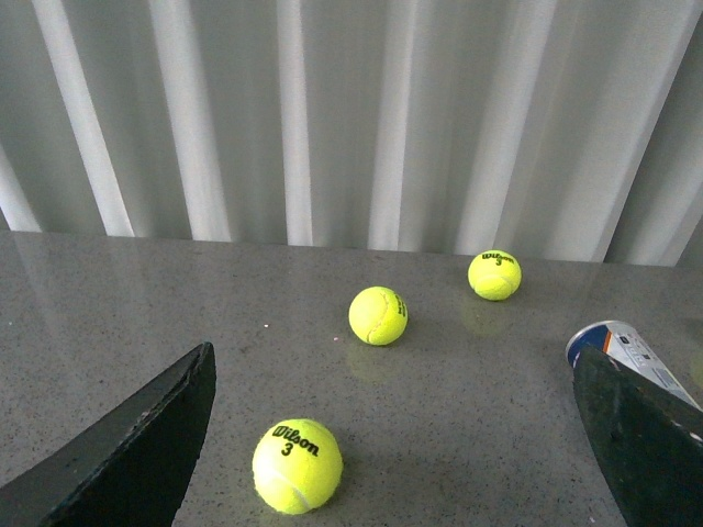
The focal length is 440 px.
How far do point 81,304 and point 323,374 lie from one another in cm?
32.9

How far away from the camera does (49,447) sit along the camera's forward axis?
1.225ft

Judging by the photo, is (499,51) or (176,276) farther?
(176,276)

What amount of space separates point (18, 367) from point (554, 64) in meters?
0.722

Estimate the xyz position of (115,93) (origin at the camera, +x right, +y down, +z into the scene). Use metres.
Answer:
(-0.323, -0.242, 0.596)

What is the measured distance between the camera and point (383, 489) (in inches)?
14.10

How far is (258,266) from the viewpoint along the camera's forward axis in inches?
25.64

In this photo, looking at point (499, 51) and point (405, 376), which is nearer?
point (405, 376)

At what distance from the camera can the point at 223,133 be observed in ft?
2.041

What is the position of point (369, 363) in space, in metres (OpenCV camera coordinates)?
(0.021, 0.104, 0.484)

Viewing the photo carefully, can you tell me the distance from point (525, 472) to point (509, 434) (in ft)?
0.132

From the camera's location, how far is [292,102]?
58.4 cm

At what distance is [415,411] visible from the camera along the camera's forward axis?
1.416 feet

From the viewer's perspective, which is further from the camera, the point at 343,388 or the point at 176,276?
the point at 176,276

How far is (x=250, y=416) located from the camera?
1.356 feet

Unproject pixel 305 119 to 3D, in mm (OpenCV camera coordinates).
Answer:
(-60, -203, 589)

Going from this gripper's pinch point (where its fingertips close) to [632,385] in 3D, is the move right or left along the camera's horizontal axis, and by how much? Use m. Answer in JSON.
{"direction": "right", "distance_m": 0.044}

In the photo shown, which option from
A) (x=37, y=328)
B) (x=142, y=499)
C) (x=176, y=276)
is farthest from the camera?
(x=176, y=276)

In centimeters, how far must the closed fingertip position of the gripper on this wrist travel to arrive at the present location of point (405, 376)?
38.5

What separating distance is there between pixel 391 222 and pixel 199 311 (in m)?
0.312

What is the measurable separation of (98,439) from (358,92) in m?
0.596

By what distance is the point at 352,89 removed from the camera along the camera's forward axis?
23.47 inches

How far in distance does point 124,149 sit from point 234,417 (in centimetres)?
44.5

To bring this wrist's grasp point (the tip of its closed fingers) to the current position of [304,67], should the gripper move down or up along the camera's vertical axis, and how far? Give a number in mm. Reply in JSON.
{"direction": "up", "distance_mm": 277}

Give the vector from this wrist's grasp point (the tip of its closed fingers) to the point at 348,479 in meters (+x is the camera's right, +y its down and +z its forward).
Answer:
(-0.011, 0.154, 0.262)

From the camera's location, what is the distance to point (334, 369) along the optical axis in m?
0.474

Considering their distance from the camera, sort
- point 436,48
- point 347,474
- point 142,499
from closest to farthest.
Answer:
point 142,499, point 347,474, point 436,48
